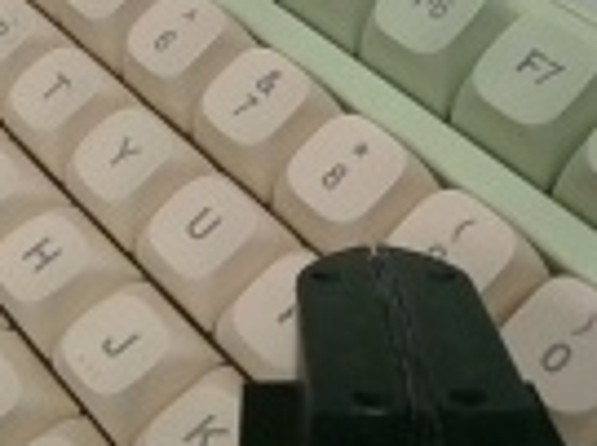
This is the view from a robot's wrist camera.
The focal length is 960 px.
Question: Estimate depth: the point at (382, 390). I need it in centimetres.
Answer: 7.8cm, roughly.

Question: Estimate the camera's range to the point at (99, 355). I need it in centimetres.
Answer: It's about 12.6cm away.

Question: How far do you reckon the point at (99, 355) is from the point at (37, 152)? I need it in centimetres.
Answer: Just about 4.2cm.

